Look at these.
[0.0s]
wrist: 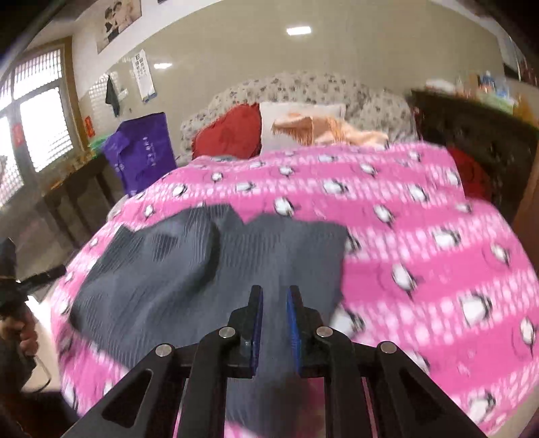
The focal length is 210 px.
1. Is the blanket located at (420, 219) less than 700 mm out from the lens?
yep
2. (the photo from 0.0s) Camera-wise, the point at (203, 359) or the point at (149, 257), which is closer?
the point at (203, 359)
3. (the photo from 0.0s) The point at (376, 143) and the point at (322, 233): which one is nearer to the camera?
the point at (322, 233)
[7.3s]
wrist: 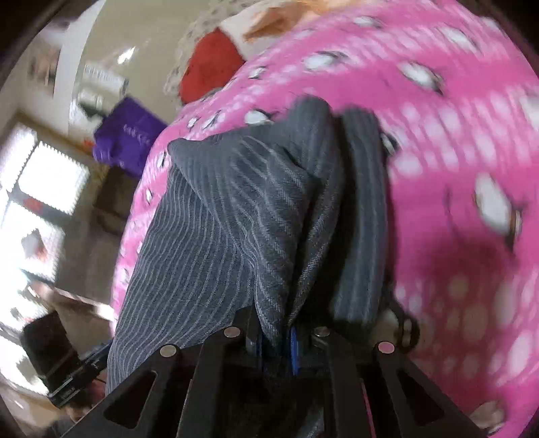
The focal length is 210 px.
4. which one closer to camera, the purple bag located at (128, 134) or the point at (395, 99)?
the point at (395, 99)
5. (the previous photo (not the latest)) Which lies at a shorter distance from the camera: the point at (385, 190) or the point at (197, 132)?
the point at (385, 190)
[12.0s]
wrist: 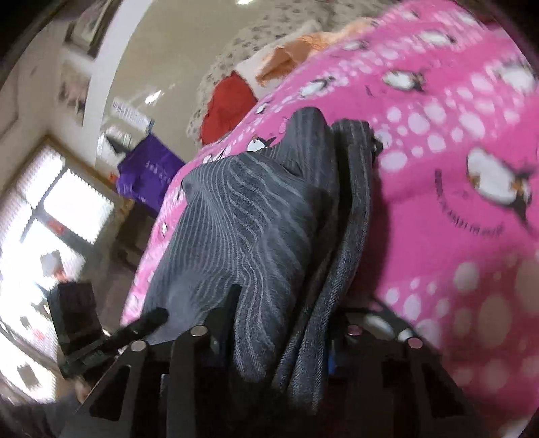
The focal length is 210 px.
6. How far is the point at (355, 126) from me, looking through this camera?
119 mm
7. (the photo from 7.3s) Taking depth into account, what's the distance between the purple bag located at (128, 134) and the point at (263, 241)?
858 mm
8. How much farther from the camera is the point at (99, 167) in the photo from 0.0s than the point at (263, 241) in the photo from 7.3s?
1324 mm
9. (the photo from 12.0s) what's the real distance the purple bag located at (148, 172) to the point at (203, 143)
339 mm
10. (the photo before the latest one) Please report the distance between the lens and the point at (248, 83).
241 mm
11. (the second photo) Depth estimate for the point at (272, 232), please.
84 mm
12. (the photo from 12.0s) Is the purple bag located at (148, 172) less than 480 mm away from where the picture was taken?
nope
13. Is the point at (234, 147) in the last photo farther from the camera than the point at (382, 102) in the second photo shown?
yep
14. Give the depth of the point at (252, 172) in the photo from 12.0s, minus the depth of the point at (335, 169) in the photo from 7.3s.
28 mm
